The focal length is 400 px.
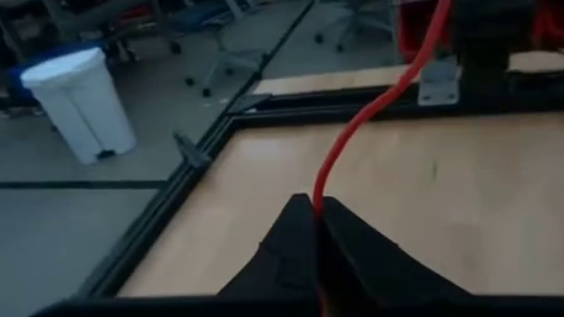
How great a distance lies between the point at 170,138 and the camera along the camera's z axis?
252.6cm

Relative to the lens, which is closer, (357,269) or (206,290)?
(357,269)

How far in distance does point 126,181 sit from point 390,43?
2013 millimetres

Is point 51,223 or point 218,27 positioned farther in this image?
point 218,27

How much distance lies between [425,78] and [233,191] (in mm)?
320

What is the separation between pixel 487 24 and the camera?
438 mm

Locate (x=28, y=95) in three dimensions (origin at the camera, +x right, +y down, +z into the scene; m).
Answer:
(-2.150, -0.534, 3.359)

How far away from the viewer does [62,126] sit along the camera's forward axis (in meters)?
2.375

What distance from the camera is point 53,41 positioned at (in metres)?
3.333

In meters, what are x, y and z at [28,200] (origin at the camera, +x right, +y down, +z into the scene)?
(-1.475, 0.244, 2.322)

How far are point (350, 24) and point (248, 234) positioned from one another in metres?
2.991

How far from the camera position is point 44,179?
247.5 centimetres

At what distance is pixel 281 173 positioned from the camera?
0.521 metres

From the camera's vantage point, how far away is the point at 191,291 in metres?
0.392

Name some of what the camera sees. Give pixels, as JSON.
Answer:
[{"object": "red wire", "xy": [381, 106]}]

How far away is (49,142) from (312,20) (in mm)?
2517

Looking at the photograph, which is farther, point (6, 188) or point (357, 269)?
point (6, 188)

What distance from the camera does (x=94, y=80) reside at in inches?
89.45
